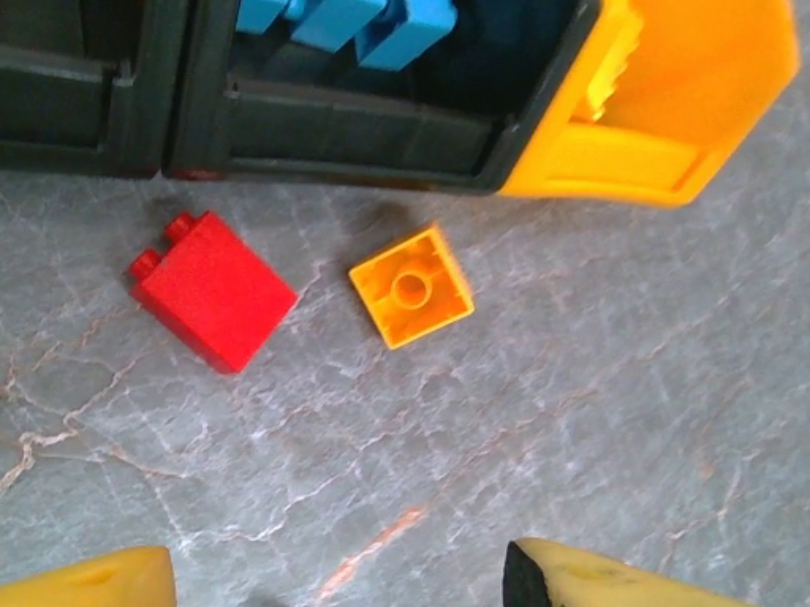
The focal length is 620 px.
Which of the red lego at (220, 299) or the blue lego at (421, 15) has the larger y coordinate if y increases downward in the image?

the red lego

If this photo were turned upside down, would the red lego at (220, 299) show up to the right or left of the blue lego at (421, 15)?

right

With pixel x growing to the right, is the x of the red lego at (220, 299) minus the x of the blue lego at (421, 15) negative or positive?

negative

